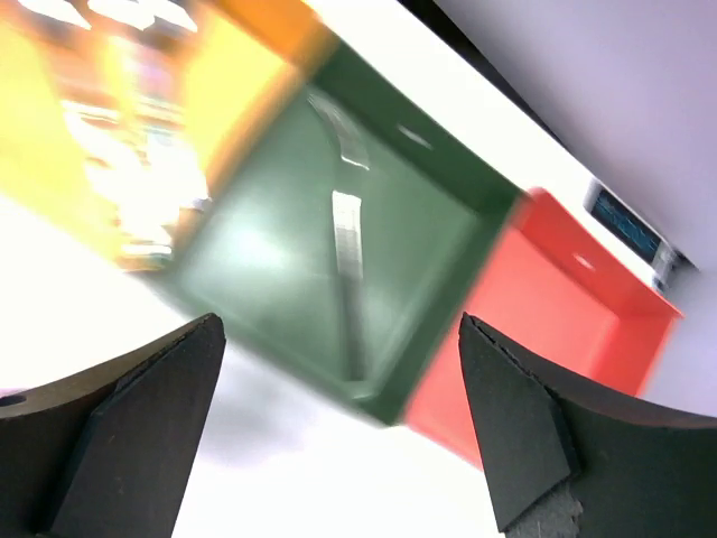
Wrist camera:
The camera's distance to the red-orange bin located at (x=560, y=325) comes out to 0.42 meters.
Comparing the green bin located at (x=270, y=269) and the spot at (x=19, y=398), the smaller distance from the camera belongs to the spot at (x=19, y=398).
Looking at the spot at (x=282, y=488) and the spot at (x=415, y=34), the camera sits closer to the spot at (x=282, y=488).
The silver utensil located at (x=348, y=253) has a depth from the camera of 0.35 meters.
Seen from the camera, of the spot at (x=332, y=165) and the spot at (x=118, y=317) the further one is the spot at (x=332, y=165).
